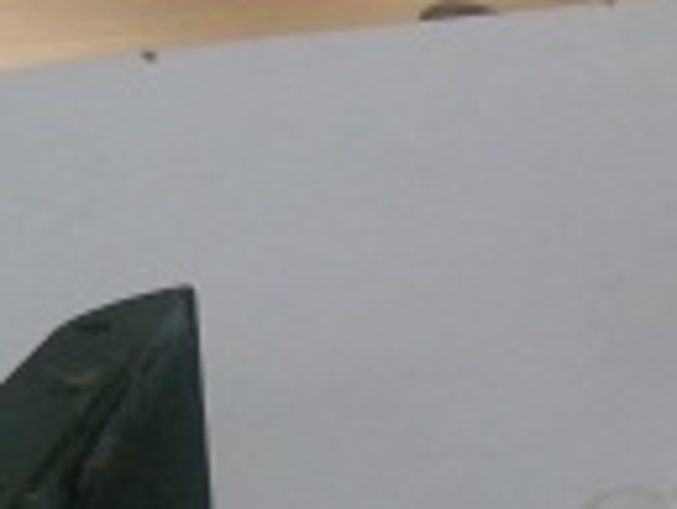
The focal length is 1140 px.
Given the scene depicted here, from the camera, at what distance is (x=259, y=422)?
281 millimetres

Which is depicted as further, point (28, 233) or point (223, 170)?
point (223, 170)

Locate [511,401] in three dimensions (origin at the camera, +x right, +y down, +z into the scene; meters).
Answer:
(0.046, 0.039, 0.298)

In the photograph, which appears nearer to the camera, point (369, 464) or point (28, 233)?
point (369, 464)

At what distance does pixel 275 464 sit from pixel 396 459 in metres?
0.03

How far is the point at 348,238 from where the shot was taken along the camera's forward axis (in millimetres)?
339

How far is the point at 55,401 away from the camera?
0.262 ft

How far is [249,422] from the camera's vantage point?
28.1 cm

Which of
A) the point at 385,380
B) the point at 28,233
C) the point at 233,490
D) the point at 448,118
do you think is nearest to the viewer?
the point at 233,490

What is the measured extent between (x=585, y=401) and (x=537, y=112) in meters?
0.14

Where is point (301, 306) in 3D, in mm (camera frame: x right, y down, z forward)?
(-9, 15, 314)

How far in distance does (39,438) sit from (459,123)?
33.0cm

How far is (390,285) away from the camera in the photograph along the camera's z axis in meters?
0.33

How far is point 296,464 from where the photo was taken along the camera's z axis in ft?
0.90

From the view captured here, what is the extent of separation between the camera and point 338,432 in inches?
11.09

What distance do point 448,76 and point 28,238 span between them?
16.7 cm

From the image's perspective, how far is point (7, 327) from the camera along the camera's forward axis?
0.29 meters

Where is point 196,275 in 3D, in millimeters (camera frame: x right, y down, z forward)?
(-37, 6, 318)

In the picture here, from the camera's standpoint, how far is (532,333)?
1.047ft

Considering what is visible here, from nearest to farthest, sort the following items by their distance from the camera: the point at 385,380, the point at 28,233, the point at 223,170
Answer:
1. the point at 385,380
2. the point at 28,233
3. the point at 223,170

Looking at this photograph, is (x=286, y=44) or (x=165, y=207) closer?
(x=165, y=207)

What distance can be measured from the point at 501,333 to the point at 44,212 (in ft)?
0.43

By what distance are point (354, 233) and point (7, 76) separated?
0.398 feet
